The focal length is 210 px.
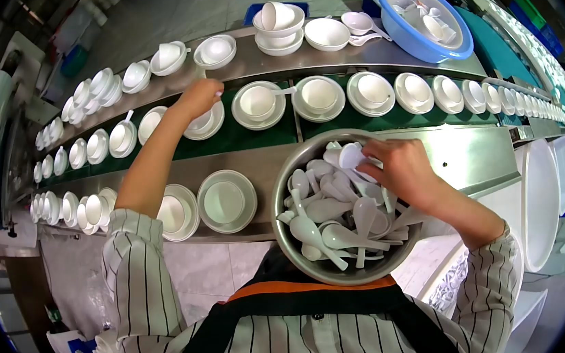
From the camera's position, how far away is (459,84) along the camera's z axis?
16.52 inches

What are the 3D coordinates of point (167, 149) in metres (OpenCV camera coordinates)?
(-0.177, -0.040, 0.290)

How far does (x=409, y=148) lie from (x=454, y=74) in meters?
0.53

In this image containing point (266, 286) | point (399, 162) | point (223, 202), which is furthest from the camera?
point (223, 202)

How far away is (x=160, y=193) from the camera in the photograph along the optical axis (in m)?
0.29

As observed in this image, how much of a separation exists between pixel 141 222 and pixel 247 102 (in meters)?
0.35

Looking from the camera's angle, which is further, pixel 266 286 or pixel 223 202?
pixel 223 202

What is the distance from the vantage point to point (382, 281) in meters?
0.27

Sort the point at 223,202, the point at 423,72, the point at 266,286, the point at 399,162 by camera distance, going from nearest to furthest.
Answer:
the point at 399,162, the point at 266,286, the point at 223,202, the point at 423,72

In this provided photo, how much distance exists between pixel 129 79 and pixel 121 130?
0.499 ft

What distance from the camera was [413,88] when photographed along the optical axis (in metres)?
0.44

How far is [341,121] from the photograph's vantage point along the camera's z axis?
0.47 metres

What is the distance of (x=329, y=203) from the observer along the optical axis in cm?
33.0

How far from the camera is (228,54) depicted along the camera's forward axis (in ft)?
1.45

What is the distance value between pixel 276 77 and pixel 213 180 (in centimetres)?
31.9

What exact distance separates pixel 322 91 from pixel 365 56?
19.0 cm

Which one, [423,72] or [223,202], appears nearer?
[223,202]

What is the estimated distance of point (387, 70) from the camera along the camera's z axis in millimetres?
469

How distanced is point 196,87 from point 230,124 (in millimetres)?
185

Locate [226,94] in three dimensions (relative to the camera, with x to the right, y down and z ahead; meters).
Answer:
(-0.147, -0.215, 0.510)

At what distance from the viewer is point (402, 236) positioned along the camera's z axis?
287mm

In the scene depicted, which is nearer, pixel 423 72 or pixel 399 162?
pixel 399 162

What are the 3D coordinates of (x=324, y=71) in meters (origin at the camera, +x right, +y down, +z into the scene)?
(0.111, -0.278, 0.502)
